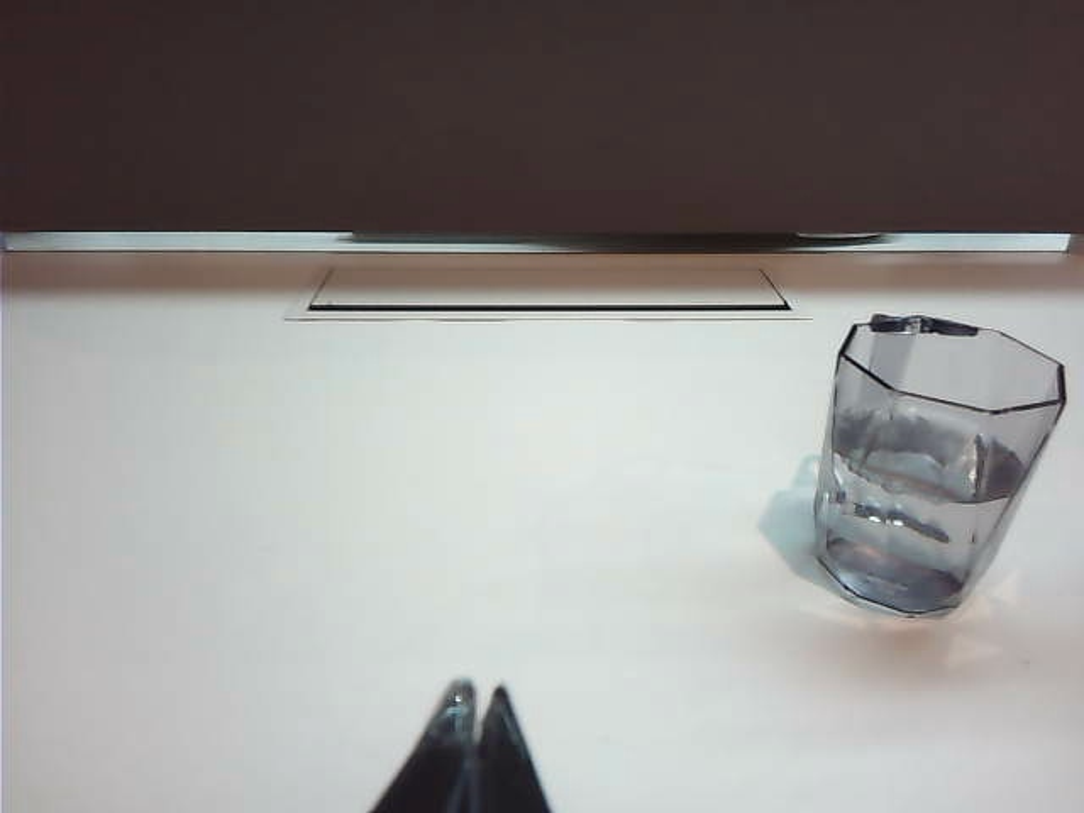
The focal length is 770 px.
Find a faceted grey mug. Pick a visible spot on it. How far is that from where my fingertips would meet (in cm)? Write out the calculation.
Where the fingertips would meet: at (481, 716), depth ≈ 9.5 cm
Faceted grey mug: at (945, 407), depth ≈ 26.5 cm
Forward = object depth - fingertip depth = 26.5 - 9.5 = 17.0 cm
Right of the fingertips ≈ 14.3 cm
Down from the fingertips ≈ -3.8 cm
Straight-line distance = √(forward² + right² + down²) = √(17.0² + 14.3² + (-3.8)²) = 22.5 cm
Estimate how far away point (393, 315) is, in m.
0.580
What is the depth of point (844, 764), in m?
0.258
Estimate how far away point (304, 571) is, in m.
0.337
